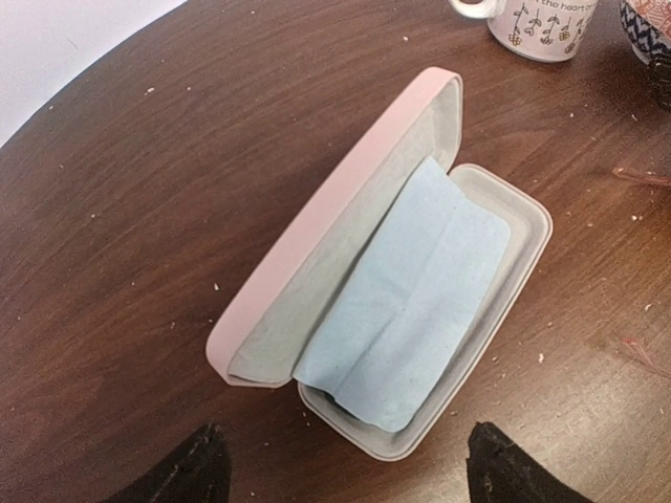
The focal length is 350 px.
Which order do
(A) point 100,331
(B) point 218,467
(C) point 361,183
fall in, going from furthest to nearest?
1. (A) point 100,331
2. (C) point 361,183
3. (B) point 218,467

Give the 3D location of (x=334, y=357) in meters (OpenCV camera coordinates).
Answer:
(-0.005, 0.047, 0.168)

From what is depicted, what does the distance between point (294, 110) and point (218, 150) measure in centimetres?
6.4

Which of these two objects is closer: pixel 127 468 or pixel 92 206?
pixel 127 468

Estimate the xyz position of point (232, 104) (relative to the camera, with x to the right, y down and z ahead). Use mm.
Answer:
(-93, -130, 262)

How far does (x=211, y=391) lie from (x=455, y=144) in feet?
0.658

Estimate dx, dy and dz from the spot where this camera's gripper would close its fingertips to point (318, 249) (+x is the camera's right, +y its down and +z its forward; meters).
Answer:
(-0.010, -0.057, 0.029)

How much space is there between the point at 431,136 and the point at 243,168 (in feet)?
0.438

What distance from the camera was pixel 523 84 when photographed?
22.8 centimetres

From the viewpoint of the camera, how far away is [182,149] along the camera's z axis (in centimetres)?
25.4

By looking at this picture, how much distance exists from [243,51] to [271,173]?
0.514ft

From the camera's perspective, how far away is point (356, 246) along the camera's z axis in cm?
16.3

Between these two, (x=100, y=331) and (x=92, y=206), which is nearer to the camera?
(x=100, y=331)

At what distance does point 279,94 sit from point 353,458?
0.259m

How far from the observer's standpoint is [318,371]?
0.547 ft

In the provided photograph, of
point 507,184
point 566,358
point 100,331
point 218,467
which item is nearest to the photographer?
point 218,467

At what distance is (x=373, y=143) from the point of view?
128 mm

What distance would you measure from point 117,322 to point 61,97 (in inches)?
14.88

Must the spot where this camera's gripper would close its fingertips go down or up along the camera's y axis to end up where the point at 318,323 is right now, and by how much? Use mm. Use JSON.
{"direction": "up", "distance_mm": 23}

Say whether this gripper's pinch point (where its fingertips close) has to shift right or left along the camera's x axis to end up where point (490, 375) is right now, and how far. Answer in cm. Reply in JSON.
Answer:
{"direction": "right", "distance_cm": 7.6}

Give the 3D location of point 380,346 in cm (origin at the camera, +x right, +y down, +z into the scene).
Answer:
(1.8, 4.2, 17.0)

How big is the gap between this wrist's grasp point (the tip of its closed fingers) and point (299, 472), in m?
0.100

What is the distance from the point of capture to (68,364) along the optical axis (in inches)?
8.24

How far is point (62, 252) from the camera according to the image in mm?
246

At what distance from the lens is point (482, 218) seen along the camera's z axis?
7.64 inches

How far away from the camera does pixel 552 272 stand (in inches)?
7.15

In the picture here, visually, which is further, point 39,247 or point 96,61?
point 96,61
